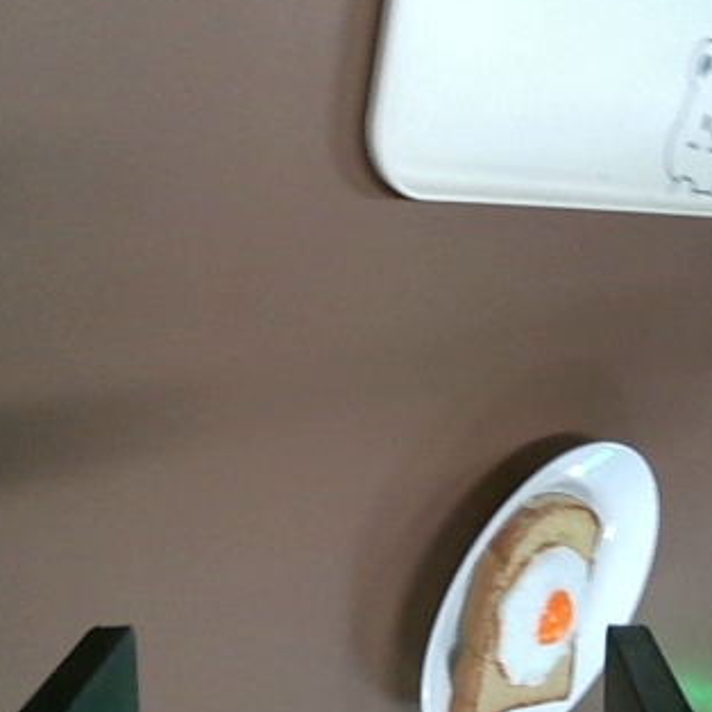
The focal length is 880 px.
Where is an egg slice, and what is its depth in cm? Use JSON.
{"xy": [543, 599], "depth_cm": 55.1}
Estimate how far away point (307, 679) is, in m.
0.46
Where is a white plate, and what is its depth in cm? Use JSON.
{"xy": [604, 475], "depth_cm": 57.2}
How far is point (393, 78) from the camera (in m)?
0.38
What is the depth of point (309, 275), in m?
0.38
